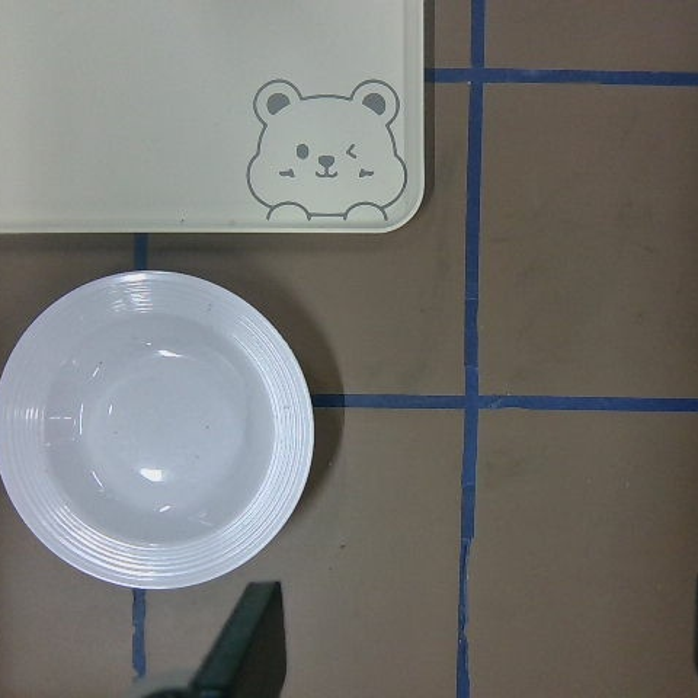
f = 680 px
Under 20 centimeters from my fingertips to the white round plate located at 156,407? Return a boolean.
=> false
